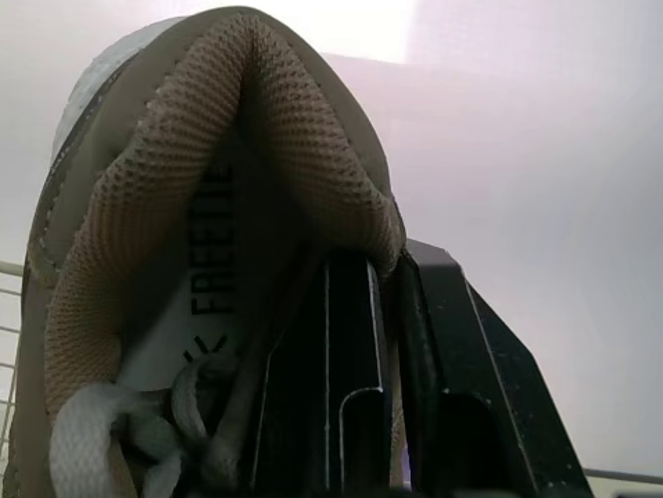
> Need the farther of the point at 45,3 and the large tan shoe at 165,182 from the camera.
the point at 45,3
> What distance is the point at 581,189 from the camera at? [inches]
roughly 25.4 inches
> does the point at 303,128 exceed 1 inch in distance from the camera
yes
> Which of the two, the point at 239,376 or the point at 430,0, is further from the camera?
the point at 430,0
